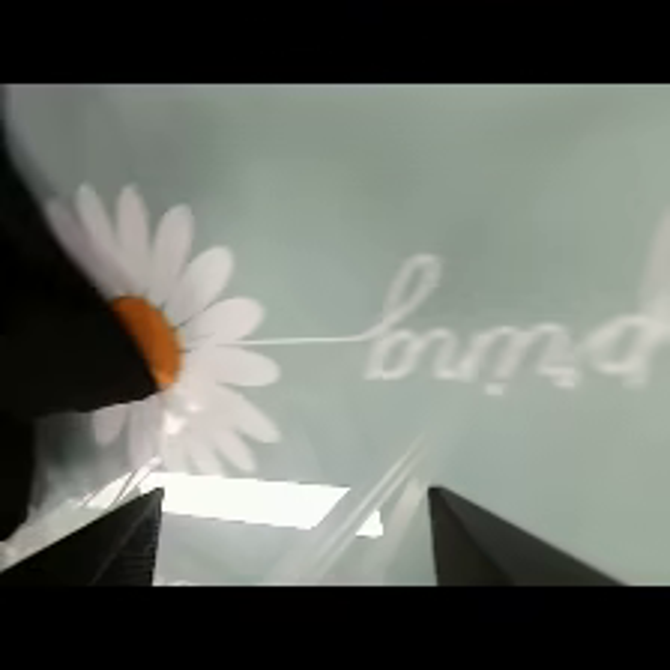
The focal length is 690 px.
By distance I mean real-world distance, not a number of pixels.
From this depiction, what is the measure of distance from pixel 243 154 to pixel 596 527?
0.502 feet

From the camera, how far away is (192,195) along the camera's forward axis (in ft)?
0.750

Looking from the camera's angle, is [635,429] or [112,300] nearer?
[635,429]

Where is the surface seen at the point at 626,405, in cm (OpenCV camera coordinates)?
(8.8, 0.9, 18.0)

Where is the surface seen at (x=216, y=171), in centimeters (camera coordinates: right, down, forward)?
(-2.4, -6.4, 22.0)

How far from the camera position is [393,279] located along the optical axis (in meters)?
0.202

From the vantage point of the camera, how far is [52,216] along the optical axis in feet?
0.875

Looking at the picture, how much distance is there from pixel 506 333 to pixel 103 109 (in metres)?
0.154

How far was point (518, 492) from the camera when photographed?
207 millimetres

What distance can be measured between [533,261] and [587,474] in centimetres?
6.3

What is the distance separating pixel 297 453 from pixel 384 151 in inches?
4.28

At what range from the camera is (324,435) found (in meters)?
0.236

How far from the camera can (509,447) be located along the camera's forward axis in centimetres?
20.3

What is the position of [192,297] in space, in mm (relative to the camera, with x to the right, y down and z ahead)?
(-35, -27, 244)

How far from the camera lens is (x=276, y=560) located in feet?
0.890

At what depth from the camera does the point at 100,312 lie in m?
0.260

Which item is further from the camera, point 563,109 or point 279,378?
point 279,378

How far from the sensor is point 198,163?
0.223 metres

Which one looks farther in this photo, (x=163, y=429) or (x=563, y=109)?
(x=163, y=429)

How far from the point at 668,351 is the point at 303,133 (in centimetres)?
11.4

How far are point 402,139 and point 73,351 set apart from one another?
0.143 meters
